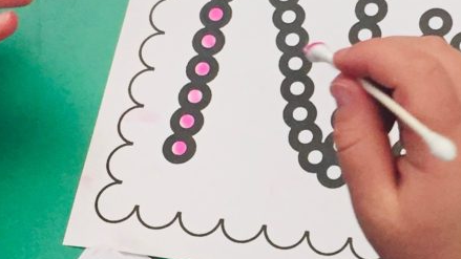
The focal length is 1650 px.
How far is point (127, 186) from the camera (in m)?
0.73
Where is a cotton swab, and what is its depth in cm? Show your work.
Location: (393, 105)
Edge pixels: (309, 44), (456, 155)
Size in pixels = sqrt((456 - 309)^2 + (155 - 44)^2) = 184 px
Actual size ≈ 6.6 cm
Distance = focal length * actual size / size in pixels = 1650 * 6.6 / 184 = 59.2 cm
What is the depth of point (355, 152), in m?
0.60
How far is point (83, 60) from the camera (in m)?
0.75
